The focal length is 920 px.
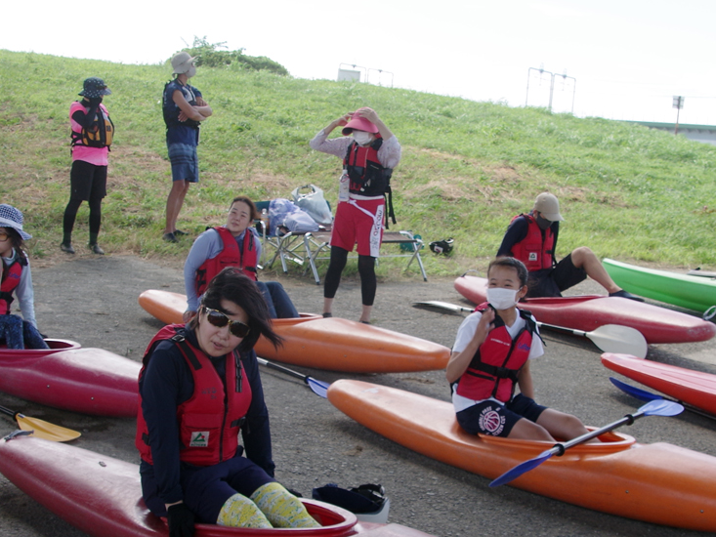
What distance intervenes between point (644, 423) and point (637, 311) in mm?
1992

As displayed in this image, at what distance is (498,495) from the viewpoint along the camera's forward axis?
4248mm

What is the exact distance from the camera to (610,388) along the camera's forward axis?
6335 mm

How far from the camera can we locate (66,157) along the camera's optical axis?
12.8 m

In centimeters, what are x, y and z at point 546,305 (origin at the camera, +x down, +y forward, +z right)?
(31, 760, 156)

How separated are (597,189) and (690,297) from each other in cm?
743

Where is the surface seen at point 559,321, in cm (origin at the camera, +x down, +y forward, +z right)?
(44, 753, 165)

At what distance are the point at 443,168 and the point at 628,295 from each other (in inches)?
308

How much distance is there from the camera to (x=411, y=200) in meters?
13.7

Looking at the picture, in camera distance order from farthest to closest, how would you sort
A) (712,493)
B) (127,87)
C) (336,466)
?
(127,87) → (336,466) → (712,493)

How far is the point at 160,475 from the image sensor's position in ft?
9.98

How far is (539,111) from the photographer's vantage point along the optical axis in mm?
24939

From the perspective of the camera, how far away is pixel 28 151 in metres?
12.8

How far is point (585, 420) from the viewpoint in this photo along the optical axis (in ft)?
18.2

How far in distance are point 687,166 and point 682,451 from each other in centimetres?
1599

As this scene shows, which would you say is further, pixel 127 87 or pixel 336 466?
pixel 127 87

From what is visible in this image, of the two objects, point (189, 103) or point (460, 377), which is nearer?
point (460, 377)

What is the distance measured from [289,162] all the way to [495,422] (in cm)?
1064

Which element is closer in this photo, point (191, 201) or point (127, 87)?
point (191, 201)

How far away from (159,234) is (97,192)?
1.41 meters

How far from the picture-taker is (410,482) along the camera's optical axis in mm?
4365

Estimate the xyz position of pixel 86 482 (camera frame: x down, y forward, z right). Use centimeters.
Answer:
(85, 361, -107)

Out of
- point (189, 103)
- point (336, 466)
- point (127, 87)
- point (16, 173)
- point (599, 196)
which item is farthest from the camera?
point (127, 87)
